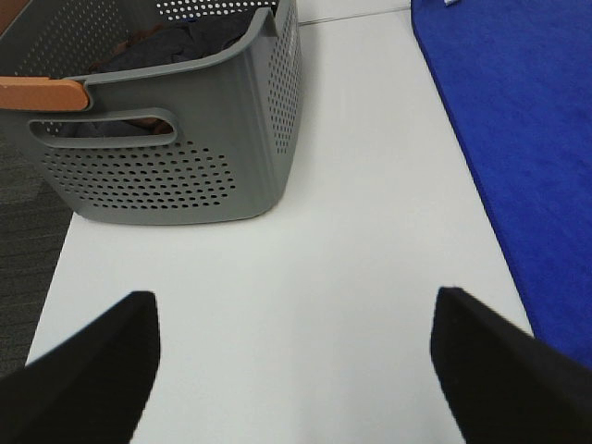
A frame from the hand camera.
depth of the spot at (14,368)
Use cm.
Approximately 121.8 centimetres
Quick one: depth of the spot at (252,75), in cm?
Approximately 34.7 centimetres
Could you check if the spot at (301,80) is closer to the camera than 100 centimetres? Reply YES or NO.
YES
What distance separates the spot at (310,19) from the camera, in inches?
Approximately 27.5 inches
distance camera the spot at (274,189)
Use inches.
Approximately 17.8 inches
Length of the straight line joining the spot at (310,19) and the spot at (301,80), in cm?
Approximately 18.6 centimetres
